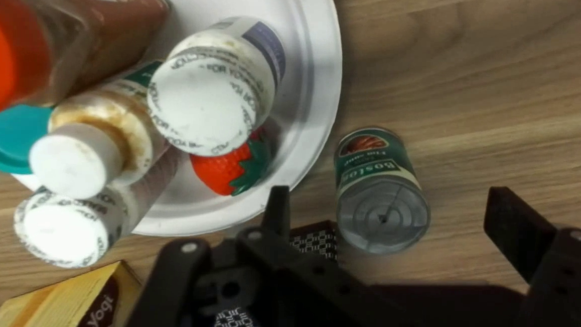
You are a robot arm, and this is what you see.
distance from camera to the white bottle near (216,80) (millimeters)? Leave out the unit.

128

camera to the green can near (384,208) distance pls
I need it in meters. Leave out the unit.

0.175

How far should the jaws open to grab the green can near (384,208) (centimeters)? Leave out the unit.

4.1

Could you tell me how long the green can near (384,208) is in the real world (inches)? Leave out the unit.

2.9

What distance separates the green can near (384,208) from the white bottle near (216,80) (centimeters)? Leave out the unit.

9.7

